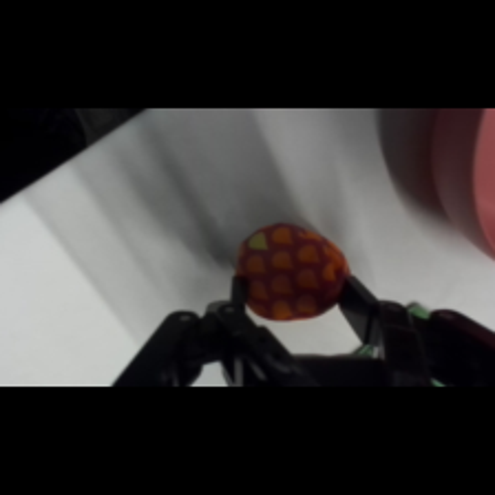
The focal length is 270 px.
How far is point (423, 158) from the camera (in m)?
0.17
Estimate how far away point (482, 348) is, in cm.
9.7
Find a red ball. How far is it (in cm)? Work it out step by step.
Position in the image: (290, 272)
Endpoints: (237, 271), (348, 271)
Size in the image = 348 − 237 = 111 px
Real size ≈ 6.1 cm
Distance = focal length × real size ÷ size in the image = 270 × 6.1 ÷ 111 = 14.8 cm
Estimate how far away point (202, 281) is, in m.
0.19
